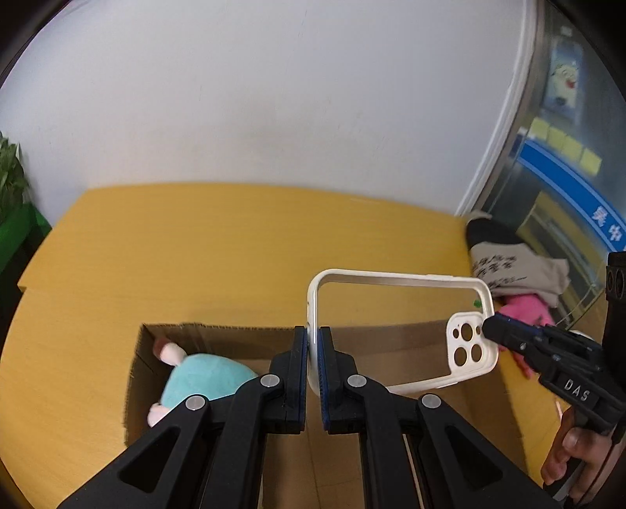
Quick one: depth of the point at (x=429, y=361) (cm)?
Approximately 31.7 centimeters

At what distance from the camera does the yellow wooden tabletop @ (x=235, y=242) appear (cm)?
Approximately 43.4 centimeters

Is the point at (x=272, y=150) or the open brown cardboard box @ (x=235, y=340) the nearer one?
The open brown cardboard box @ (x=235, y=340)

What's the camera's distance to the point at (x=383, y=309) (cm)?
Approximately 39.3 centimeters

Quick one: depth of the point at (x=378, y=119) (cm)?
Approximately 52.7 centimeters

